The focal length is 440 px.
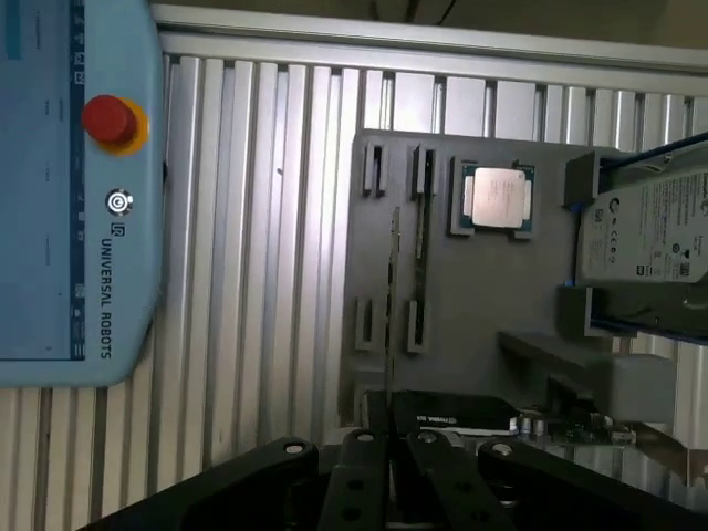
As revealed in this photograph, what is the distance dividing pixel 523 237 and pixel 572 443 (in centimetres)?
14.1

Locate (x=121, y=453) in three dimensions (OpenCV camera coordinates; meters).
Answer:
(-0.172, 0.135, 0.319)

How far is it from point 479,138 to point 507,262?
95mm

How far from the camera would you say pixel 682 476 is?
21.4 cm

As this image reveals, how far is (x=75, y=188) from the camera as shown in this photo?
28.6cm

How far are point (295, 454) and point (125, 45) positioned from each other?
298 mm

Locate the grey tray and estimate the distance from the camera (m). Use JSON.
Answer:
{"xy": [454, 293], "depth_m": 0.325}

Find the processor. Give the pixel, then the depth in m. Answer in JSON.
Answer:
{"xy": [498, 197], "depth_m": 0.312}

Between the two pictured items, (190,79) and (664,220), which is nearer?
(664,220)

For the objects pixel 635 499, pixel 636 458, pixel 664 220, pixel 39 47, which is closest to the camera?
pixel 635 499

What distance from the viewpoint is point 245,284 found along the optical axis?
32.7 centimetres

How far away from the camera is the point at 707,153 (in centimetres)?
21.8

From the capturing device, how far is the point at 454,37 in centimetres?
33.1

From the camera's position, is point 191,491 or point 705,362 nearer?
point 191,491

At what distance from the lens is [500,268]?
1.071 feet

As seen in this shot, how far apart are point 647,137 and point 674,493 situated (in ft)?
0.93

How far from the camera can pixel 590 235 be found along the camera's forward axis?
30.7cm

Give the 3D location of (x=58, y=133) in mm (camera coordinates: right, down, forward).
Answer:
(-195, -91, 285)

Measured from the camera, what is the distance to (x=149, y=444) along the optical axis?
323mm
